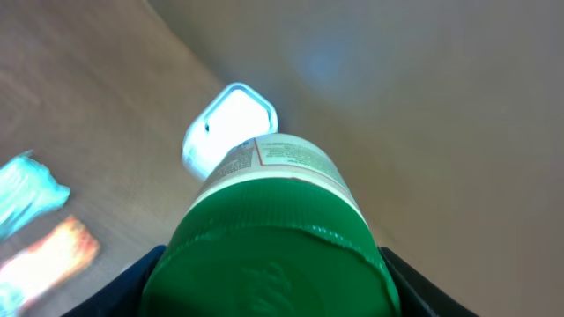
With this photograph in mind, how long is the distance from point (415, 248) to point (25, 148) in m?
0.594

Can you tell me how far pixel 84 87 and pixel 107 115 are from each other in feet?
0.205

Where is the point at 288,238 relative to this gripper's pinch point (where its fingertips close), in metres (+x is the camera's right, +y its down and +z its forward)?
(0.002, -0.017, -0.030)

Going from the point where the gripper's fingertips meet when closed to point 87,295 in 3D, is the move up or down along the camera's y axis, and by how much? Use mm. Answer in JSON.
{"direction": "down", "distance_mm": 122}

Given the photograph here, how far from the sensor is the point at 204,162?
0.415m

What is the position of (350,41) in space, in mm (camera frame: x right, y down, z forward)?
(87, -141, 349)

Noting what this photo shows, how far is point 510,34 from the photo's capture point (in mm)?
250

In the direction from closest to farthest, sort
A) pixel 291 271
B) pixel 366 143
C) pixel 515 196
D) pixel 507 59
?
pixel 291 271
pixel 507 59
pixel 515 196
pixel 366 143

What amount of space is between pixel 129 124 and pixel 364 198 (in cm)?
39.8

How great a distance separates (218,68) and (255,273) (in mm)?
527

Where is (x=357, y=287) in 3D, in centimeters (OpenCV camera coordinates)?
(1.8, 3.1, 6.7)

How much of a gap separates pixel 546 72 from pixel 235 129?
0.338 metres

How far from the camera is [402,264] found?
78 millimetres

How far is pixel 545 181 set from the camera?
29.7 cm

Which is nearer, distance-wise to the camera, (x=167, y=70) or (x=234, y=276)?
(x=234, y=276)

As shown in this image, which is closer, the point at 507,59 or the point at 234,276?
the point at 234,276

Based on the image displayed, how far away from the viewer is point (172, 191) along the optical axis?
1.340 feet

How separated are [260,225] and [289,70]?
0.404 m

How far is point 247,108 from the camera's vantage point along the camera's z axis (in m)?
0.417

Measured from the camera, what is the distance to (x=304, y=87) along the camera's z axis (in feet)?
1.441

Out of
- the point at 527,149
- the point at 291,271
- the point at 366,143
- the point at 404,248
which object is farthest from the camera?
the point at 404,248

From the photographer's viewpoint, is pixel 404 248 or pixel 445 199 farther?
pixel 404 248

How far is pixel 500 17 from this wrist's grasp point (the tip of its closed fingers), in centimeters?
29.3

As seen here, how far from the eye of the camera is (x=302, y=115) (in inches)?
18.70

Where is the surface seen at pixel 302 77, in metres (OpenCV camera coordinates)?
(0.035, -0.119, 0.431)

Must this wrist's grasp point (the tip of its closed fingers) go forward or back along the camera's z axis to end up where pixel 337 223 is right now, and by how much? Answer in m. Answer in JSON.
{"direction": "back", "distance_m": 0.023}

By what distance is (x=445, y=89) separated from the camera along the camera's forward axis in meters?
0.309
